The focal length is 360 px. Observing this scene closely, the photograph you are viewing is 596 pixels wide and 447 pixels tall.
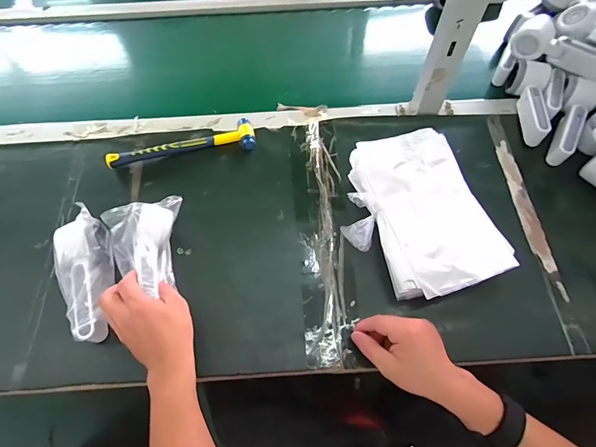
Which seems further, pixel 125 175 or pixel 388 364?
pixel 125 175

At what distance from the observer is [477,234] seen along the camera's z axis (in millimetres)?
496

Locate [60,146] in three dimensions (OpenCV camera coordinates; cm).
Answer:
(-41.8, -13.5, 63.4)

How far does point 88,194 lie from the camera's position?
0.58 meters

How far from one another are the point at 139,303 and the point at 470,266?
415 millimetres

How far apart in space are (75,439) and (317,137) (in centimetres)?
118.9

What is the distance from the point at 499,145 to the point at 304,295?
425 mm

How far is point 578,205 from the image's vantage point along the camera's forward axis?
22.39 inches

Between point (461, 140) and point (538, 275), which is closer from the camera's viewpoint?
point (538, 275)

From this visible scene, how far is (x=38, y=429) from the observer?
1.09m

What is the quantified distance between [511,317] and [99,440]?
1.13m

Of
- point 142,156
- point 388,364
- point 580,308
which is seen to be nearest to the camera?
point 388,364

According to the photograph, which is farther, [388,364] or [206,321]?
[206,321]

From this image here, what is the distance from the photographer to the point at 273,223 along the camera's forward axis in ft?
1.84

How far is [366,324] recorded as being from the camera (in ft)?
1.49

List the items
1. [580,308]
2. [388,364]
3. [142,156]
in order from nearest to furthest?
[388,364] → [580,308] → [142,156]

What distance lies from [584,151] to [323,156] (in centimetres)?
43.2

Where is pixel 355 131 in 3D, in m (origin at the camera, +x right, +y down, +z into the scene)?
(0.097, -0.156, 0.608)

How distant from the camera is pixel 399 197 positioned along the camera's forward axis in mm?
502

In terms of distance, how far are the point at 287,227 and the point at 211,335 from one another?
0.624 feet

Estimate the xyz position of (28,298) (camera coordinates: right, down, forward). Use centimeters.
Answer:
(-38.7, 10.8, 51.9)

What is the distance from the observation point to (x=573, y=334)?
0.48 metres

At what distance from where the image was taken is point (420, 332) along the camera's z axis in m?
0.42
